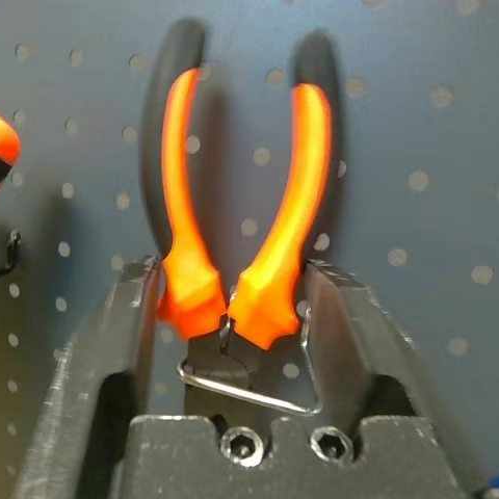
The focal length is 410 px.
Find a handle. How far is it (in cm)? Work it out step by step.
Pixel: (191, 304)
Edges: (167, 35), (189, 337)
Apparent size = √((189 − 167)² + (337 − 35)²) = 303 px
Actual size ≈ 10.1 cm
Depth = focal length × actual size ÷ apparent size = 410 × 10.1 ÷ 303 = 13.7 cm
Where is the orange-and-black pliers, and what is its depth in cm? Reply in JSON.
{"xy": [261, 311], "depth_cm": 13.8}
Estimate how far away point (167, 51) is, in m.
0.13
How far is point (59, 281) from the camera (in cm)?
18.1
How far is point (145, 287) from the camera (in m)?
0.11
